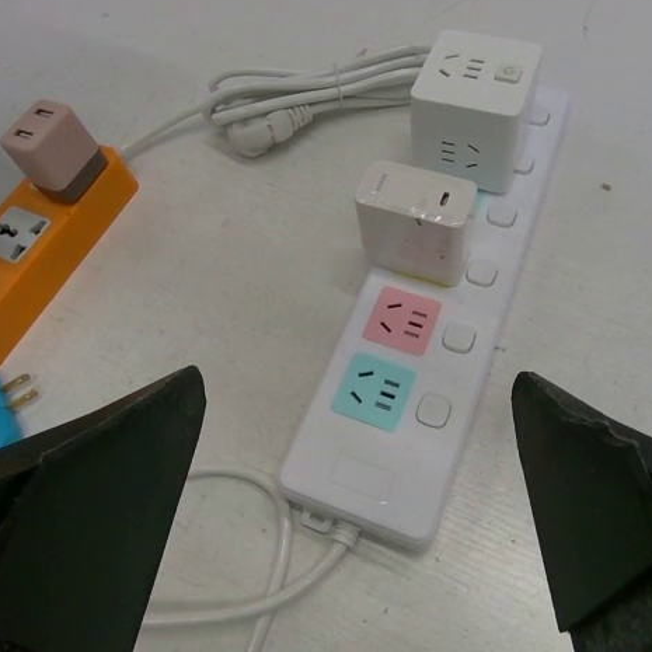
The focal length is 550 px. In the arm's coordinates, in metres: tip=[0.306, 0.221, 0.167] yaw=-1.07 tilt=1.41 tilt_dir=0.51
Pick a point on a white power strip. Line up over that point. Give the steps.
White power strip: at (373, 456)
Going straight down, the gripper lands at: (383, 487)
Offset right in the picture ≈ -0.005 m
Offset up in the picture ≈ 0.014 m
Picture right, in the arm's axes = (cos(yaw), sin(yaw)) = (cos(-1.07), sin(-1.07)) = (0.480, -0.877)
Picture up, in the arm's axes = (-sin(yaw), cos(yaw)) = (0.877, 0.480)
Move = offset right × picture right + offset up × picture up = -0.005 × (0.480, -0.877) + 0.014 × (0.877, 0.480) = (0.010, 0.011) m
New position = tip + move = (0.306, 0.221) + (0.010, 0.011) = (0.316, 0.232) m
Length of the move = √(0.010² + 0.011²) = 0.015 m
Already lined up (within 0.02 m)? 0.015 < 0.02, so yes
